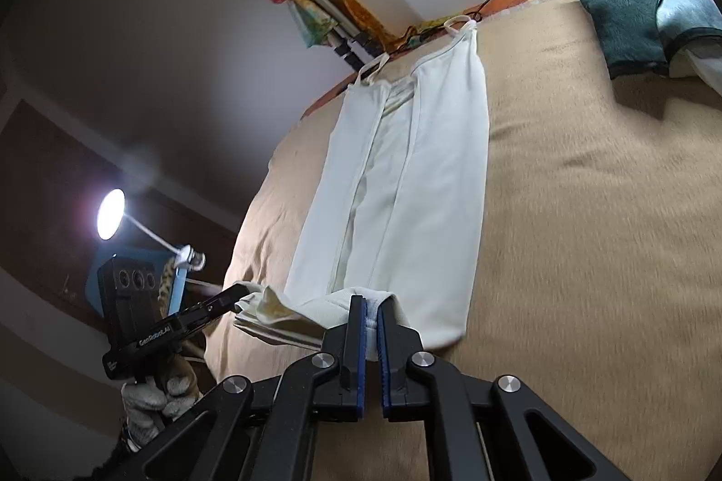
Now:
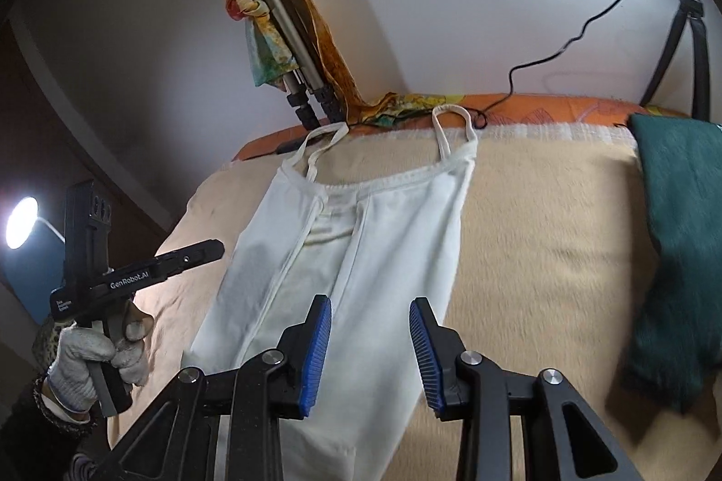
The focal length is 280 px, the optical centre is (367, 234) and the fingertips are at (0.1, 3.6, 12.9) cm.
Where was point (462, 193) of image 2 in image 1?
[474, 44]
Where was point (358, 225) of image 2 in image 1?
[416, 87]
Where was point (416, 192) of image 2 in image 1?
[446, 56]
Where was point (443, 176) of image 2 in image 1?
[460, 42]
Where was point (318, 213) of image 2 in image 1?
[387, 96]
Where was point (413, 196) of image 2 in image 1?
[446, 58]
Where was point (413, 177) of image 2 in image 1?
[442, 50]
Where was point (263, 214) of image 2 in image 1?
[345, 116]
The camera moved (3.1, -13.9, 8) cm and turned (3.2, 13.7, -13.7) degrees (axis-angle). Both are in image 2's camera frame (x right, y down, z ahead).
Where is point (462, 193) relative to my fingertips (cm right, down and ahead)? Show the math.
Same point in image 1: (474, 44)
Lens distortion: too large to triangulate
Estimated depth ~ 19.6 cm
Right of the camera ~ 7.0 cm
Down from the camera ~ -3.1 cm
Offset = (right, down, depth) - fingertips = (7.0, -3.1, 19.6) - (0.1, 3.6, 12.9) = (6.9, -6.7, 6.7) cm
Between the fingers? no
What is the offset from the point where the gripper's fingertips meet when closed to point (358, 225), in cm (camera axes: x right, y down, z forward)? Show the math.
Same point in image 1: (416, 87)
Lens distortion: too large to triangulate
Estimated depth ~ 22.8 cm
Right of the camera = (x - centre x) * depth / focal length = (358 - 367) * 22.8 / 280 = -0.7 cm
Down from the camera = (y - centre y) * depth / focal length = (225 - 234) * 22.8 / 280 = -0.7 cm
Offset = (right, down, depth) - fingertips = (-0.7, -0.7, 22.8) - (0.1, 3.6, 12.9) = (-0.8, -4.3, 9.9) cm
Between the fingers? no
